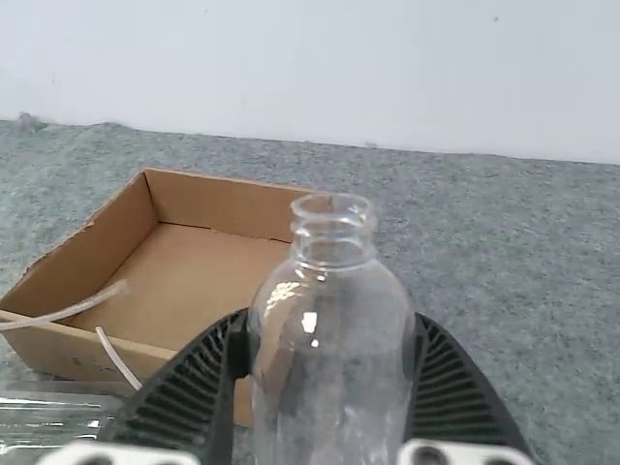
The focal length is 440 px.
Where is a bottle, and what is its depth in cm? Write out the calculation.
Pixel: (330, 320)
Opposite edges: (248, 329), (413, 329)
Apparent size = 413 - 248 = 165 px
Physical size: about 4.4 cm
Depth = focal length * physical size / apparent size = 440 * 4.4 / 165 = 11.7 cm
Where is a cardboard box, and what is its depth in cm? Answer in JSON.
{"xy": [195, 241], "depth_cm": 34.9}
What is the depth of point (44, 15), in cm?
44.0
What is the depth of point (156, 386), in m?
0.091
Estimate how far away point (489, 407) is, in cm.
8.5
